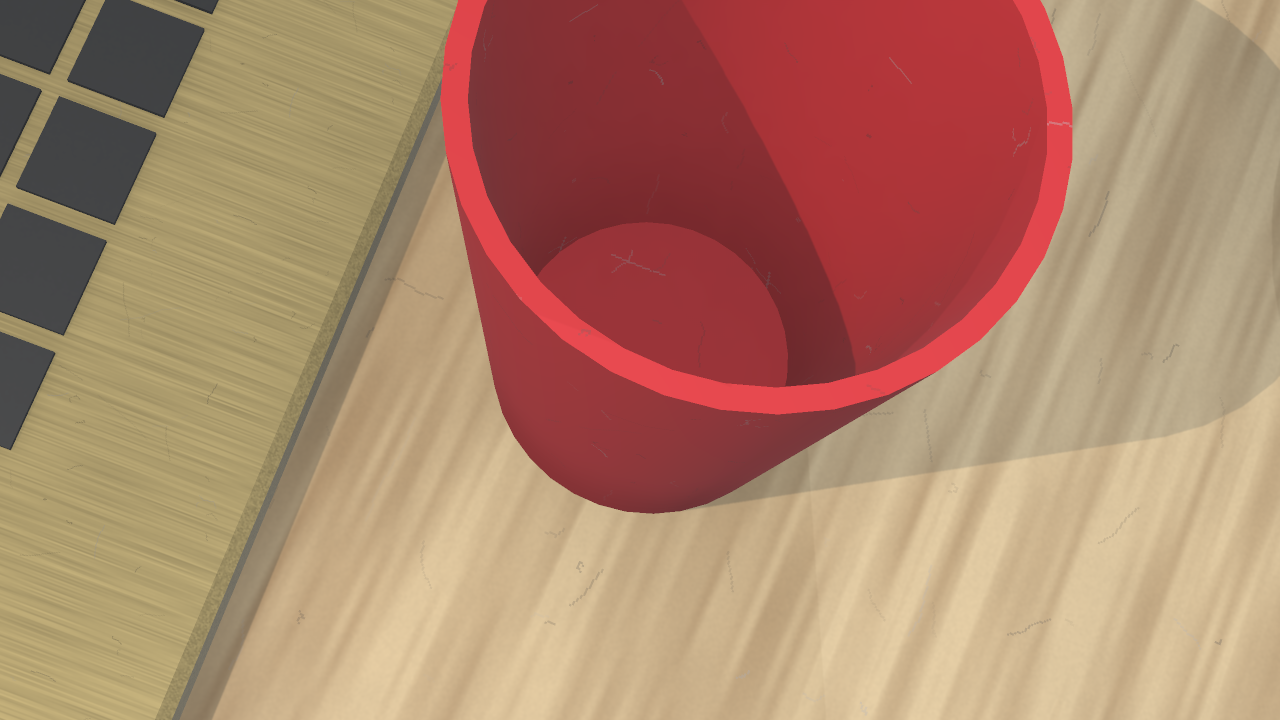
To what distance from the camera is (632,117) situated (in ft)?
1.007

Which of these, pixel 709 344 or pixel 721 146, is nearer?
pixel 721 146

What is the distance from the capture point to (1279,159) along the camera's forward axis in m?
0.363

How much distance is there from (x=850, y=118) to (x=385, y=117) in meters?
0.082

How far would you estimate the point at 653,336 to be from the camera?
33.8cm

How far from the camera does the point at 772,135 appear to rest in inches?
12.10

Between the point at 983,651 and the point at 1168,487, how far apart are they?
42 mm

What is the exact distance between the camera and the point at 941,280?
0.266m

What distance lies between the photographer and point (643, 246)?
1.121 ft

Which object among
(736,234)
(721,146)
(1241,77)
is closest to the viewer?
(721,146)

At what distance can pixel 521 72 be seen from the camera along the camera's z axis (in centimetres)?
26.7

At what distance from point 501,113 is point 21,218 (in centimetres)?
9.5

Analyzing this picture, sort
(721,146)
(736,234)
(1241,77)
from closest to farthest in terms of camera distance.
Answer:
(721,146), (736,234), (1241,77)

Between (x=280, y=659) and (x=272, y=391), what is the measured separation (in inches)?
1.61

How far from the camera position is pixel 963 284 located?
254 mm

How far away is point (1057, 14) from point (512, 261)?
0.169 m

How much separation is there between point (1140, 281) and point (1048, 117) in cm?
12.1

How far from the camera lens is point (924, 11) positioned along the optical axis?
261mm

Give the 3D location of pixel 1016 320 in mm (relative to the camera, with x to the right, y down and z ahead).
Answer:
(62, -7, 350)

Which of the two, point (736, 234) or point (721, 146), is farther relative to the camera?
point (736, 234)

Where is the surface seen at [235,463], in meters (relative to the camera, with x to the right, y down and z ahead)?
(-0.061, 0.015, 0.317)

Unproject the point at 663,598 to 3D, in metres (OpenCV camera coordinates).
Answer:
(0.004, 0.037, 0.331)

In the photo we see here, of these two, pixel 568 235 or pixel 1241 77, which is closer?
pixel 568 235
